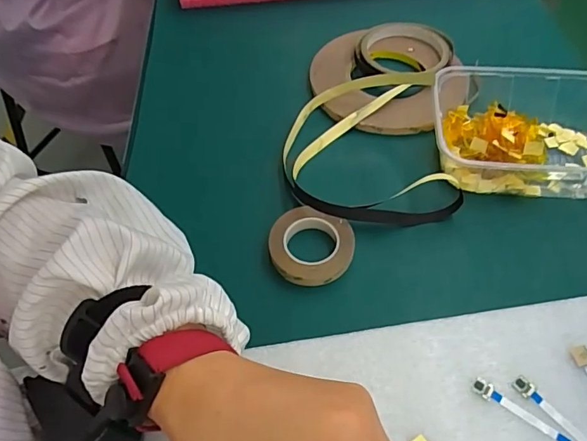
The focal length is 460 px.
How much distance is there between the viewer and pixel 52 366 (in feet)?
0.855

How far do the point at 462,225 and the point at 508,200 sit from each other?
0.050m

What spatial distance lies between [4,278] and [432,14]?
20.77 inches

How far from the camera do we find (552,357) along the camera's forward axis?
27.9 cm

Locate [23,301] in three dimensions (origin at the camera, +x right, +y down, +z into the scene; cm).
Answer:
(-14.1, 4.2, 24.2)

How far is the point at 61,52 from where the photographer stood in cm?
82.6

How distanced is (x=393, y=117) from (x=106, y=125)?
0.748 m

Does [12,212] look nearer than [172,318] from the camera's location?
No

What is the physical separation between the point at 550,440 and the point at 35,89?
987 mm

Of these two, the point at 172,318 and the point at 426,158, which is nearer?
the point at 172,318

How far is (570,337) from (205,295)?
9.26 inches

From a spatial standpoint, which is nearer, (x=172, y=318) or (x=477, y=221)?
(x=172, y=318)

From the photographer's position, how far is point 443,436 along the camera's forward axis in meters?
0.253

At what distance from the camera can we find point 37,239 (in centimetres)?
28.2

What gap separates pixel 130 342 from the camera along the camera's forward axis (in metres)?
0.220

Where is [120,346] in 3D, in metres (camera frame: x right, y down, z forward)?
(-0.083, 0.061, 0.220)

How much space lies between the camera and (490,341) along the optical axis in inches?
11.26

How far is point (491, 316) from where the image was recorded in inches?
11.67

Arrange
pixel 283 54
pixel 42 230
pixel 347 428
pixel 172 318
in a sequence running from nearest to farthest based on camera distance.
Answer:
pixel 347 428, pixel 172 318, pixel 42 230, pixel 283 54

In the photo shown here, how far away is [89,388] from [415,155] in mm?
308

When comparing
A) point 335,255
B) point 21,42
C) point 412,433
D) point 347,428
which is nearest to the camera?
point 347,428

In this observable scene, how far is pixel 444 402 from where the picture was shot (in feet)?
0.869

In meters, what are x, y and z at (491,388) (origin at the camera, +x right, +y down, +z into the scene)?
(0.121, 0.102, 0.267)
